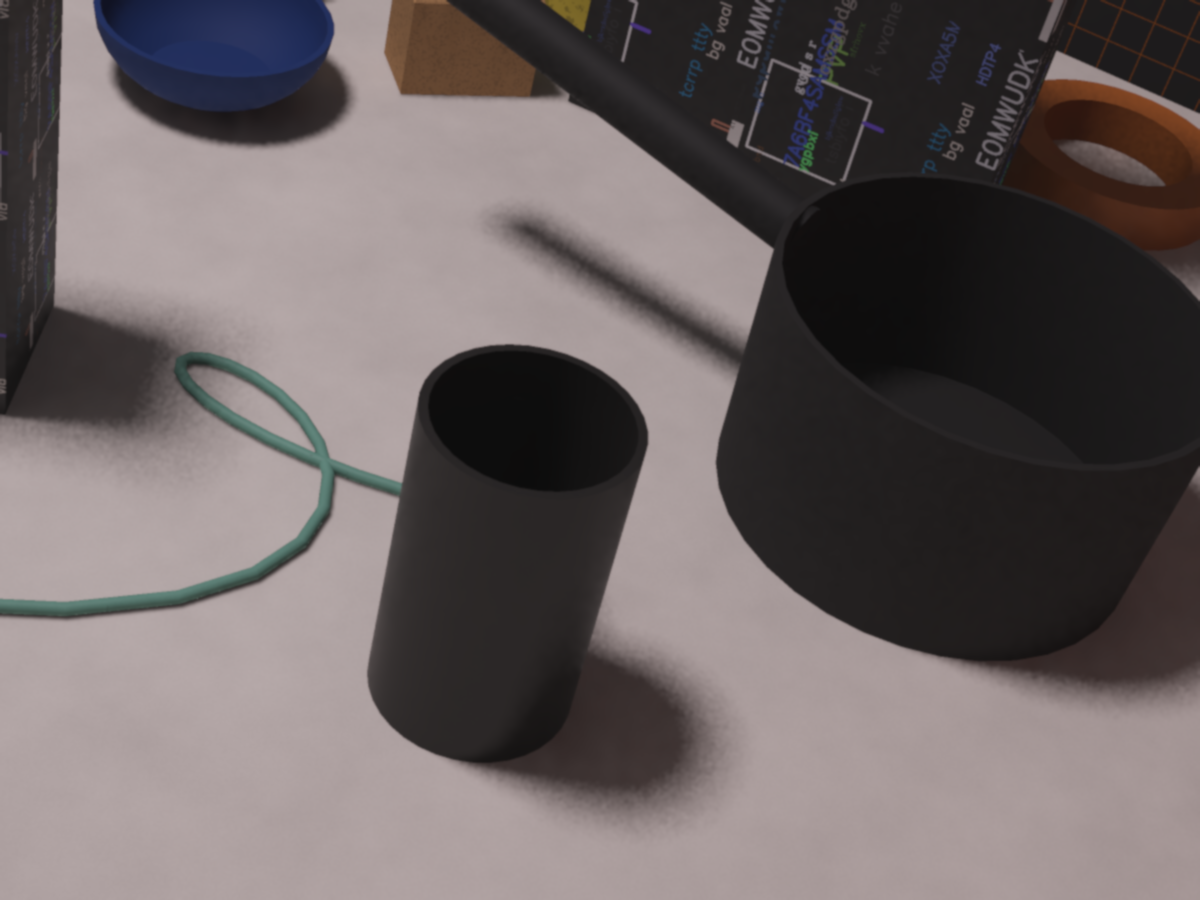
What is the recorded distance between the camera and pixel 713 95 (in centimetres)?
88.1

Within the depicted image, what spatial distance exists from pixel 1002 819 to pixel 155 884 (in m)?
0.272

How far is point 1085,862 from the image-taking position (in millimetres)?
627

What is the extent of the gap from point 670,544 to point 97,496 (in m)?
0.202

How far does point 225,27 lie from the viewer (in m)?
0.888

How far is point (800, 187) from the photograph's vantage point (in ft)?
2.910

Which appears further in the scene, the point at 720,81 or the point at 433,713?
the point at 720,81

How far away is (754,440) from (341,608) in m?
0.160

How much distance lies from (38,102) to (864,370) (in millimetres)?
345

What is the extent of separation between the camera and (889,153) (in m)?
0.858

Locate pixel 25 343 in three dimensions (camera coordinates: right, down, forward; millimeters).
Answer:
(-205, -38, 689)

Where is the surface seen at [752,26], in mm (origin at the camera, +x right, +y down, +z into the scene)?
(67, -187, 854)

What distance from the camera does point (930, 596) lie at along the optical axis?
0.666m

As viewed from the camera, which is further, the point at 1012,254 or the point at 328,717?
the point at 1012,254

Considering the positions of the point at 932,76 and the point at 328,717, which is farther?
the point at 932,76

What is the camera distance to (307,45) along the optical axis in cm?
87.3

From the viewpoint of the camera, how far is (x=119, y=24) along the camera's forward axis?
856mm
